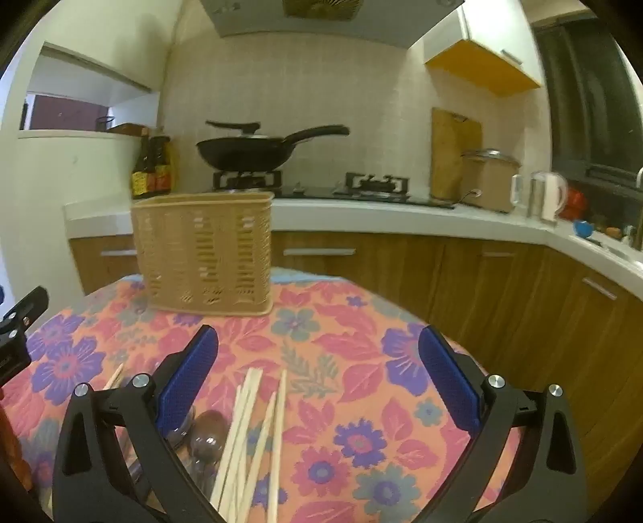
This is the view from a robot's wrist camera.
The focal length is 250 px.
What's the length of the vector from the spot at pixel <357, 123> to the spot at pixel <394, 81>?
Options: 30.0 centimeters | 14.3 centimeters | 20.7 centimeters | 43.4 centimeters
Answer: 30.0 centimeters
What's the camera's distance to the spot at pixel <190, 162>?
Options: 172.7 centimeters | 322.8 centimeters | 92.4 centimeters
Answer: 92.4 centimeters
Please compute the straight-line distance between the spot at pixel <168, 373> and the spot at pixel <253, 444>.
Options: 12.3 centimeters | 5.6 centimeters | 2.6 centimeters
Answer: 12.3 centimeters
